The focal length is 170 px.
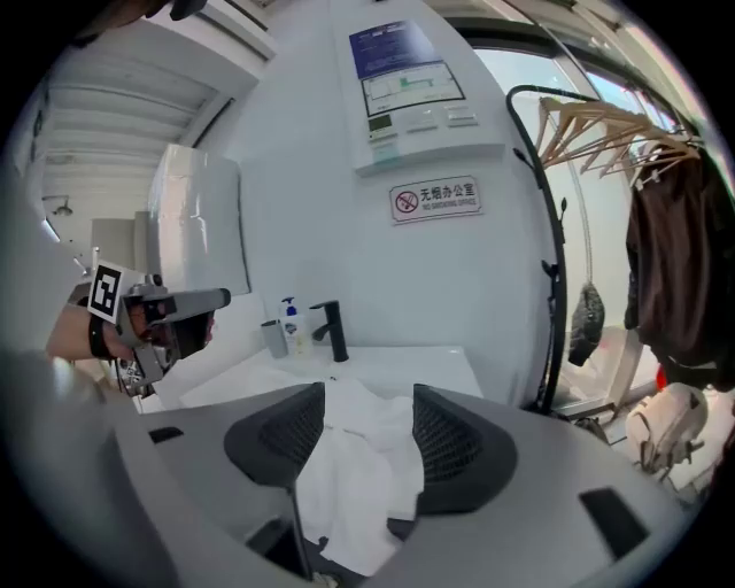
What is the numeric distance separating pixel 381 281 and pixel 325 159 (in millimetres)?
468

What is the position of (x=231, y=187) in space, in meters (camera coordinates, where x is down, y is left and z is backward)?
(-0.511, 0.636, -0.591)

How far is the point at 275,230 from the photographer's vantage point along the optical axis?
0.605m

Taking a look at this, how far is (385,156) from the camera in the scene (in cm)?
39.7

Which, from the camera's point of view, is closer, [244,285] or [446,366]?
[446,366]

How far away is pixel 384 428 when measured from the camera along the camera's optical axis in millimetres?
255

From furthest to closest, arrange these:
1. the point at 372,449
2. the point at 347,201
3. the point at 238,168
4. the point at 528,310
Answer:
1. the point at 238,168
2. the point at 347,201
3. the point at 528,310
4. the point at 372,449

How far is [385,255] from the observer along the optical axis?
0.496 m

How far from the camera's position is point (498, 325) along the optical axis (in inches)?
15.95

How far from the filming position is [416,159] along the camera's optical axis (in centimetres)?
39.2

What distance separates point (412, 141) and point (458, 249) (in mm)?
320

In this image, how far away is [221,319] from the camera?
50.3 cm

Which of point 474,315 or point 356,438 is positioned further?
point 474,315

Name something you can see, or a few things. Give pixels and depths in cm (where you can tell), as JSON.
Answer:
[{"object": "white wall", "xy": [288, 173], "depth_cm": 54.3}, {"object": "no-smoking sign", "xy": [435, 201], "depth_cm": 42.1}, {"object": "control panel", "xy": [414, 86]}, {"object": "towel", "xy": [357, 484]}]

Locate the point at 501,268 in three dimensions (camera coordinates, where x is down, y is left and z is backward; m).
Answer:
(-0.079, -0.343, -0.385)

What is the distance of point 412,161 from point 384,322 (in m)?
0.479

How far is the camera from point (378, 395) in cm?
36.1

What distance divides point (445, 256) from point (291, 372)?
547 millimetres
